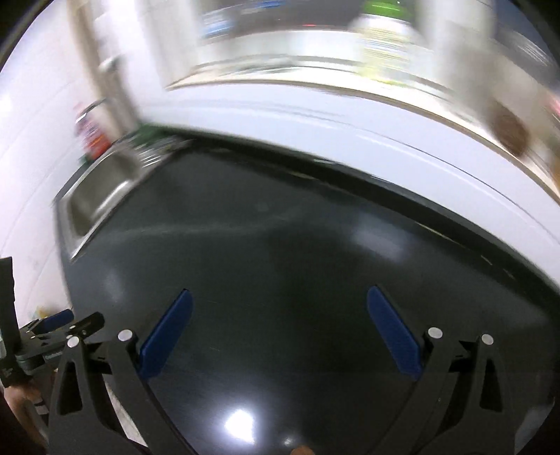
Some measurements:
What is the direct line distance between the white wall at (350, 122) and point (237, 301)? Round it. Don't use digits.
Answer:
twenty-nine centimetres
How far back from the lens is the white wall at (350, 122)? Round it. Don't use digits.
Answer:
twenty-seven centimetres
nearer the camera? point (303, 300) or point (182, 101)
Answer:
point (303, 300)
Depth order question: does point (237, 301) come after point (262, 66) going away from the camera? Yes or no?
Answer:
no
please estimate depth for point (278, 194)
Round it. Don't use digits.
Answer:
thirty-five centimetres
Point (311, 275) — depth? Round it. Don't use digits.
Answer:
twenty-six centimetres
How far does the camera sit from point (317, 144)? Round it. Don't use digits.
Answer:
thirty-three centimetres
